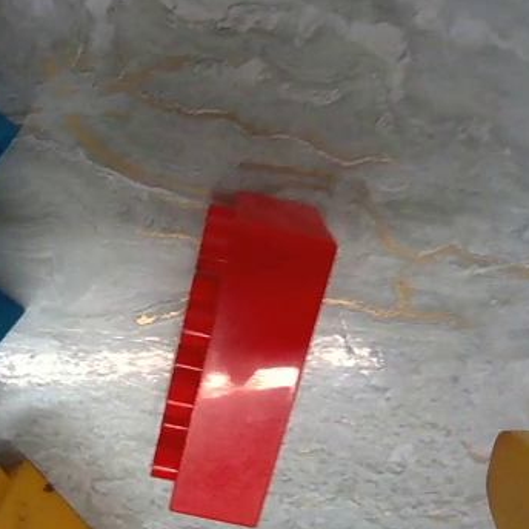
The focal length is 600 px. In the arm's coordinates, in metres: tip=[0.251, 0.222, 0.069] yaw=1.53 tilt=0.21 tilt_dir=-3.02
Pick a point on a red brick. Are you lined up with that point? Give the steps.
Red brick: pixel (251, 354)
Where the gripper would land: (239, 396)
Offset right in the image ≈ 0.003 m
Offset up in the image ≈ 0.009 m
Image right, in the arm's axes = (cos(yaw), sin(yaw)) = (cos(1.53), sin(1.53)) = (0.041, 0.999)
Image up, in the arm's axes = (-sin(yaw), cos(yaw)) = (-0.999, 0.041)
Move = offset right × image right + offset up × image up = 0.003 × (0.041, 0.999) + 0.009 × (-0.999, 0.041) = (-0.009, 0.003) m
Goal = tip + move = (0.251, 0.222) + (-0.009, 0.003) = (0.242, 0.225) m
Distance to move = √((-0.009)² + 0.003²) = 0.009 m
Lined up (within 0.02 m)? 0.009 < 0.02, so yes
